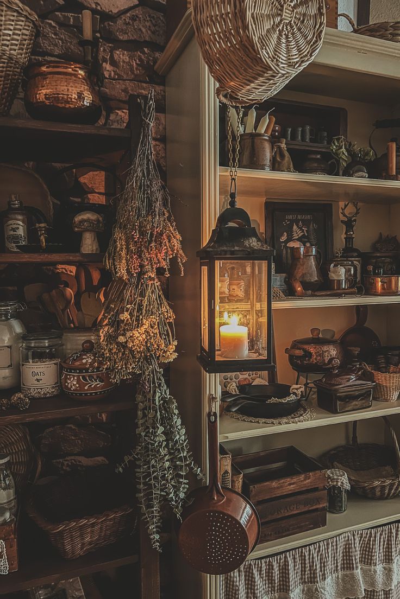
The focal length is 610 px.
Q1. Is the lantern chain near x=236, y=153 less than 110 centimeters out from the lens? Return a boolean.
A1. false

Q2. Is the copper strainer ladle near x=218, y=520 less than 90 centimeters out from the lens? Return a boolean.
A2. false

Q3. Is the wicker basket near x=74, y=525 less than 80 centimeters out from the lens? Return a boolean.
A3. false

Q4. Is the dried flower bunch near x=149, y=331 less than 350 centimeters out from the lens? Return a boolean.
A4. true

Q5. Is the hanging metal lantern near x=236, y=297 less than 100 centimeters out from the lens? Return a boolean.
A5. false

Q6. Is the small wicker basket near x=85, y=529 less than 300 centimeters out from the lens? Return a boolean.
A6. true

